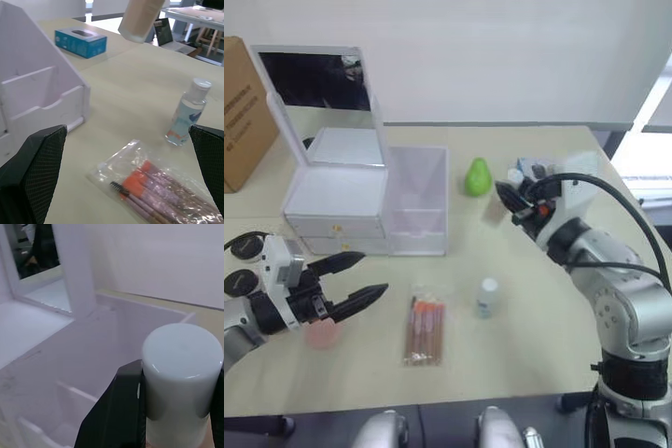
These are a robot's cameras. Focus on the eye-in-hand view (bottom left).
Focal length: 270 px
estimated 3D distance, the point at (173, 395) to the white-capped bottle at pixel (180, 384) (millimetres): 5
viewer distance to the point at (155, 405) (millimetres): 83
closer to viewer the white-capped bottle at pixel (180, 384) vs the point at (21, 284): white-capped bottle at pixel (180, 384)
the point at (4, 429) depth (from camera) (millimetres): 298
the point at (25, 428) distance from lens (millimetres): 277
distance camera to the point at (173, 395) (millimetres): 77
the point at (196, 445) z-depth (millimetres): 96
